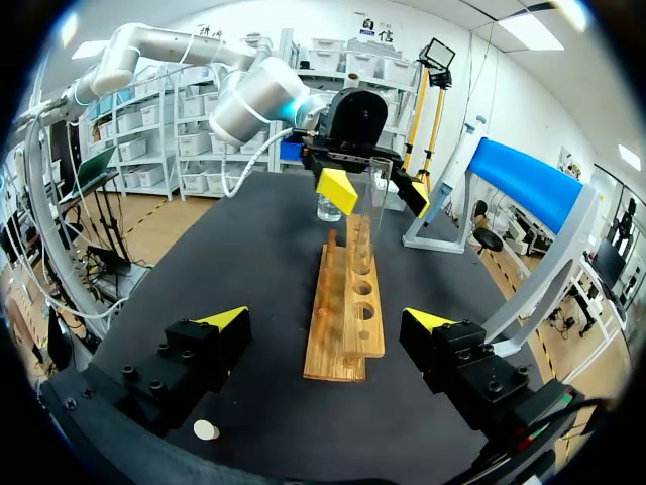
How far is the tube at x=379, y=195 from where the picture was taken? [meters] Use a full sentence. The tube at x=379, y=195 sits 0.188 m from the camera.
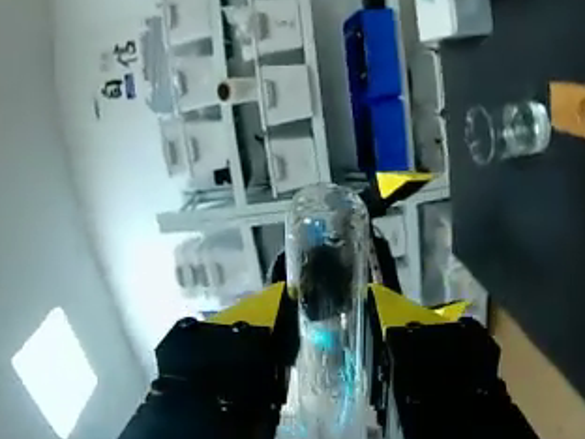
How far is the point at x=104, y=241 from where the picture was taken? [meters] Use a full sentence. The point at x=104, y=241 sits 2.606 m from the camera.
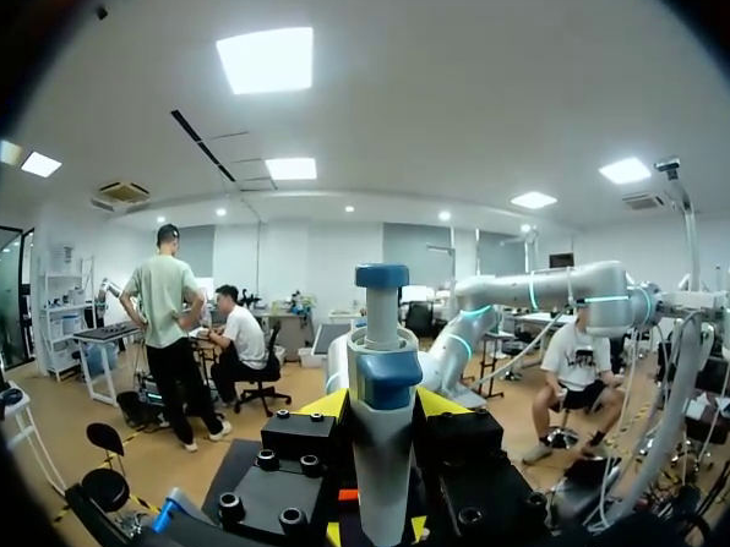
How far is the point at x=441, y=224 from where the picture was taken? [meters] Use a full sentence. The point at x=441, y=224 sits 5.706 m from the camera.
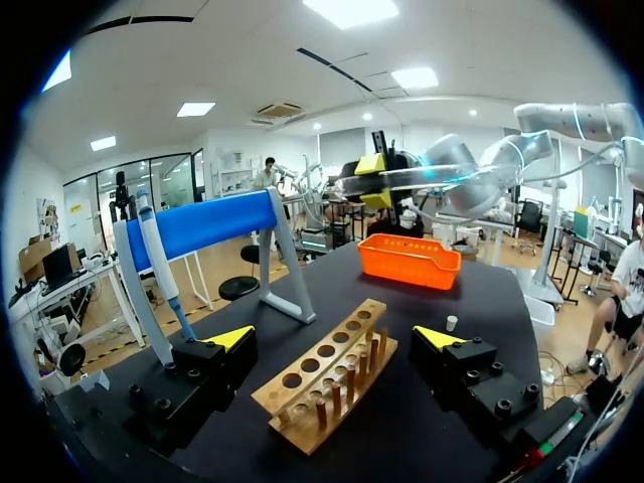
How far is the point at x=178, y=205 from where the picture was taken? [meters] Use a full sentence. The point at x=178, y=205 sits 4.509 m from the camera.
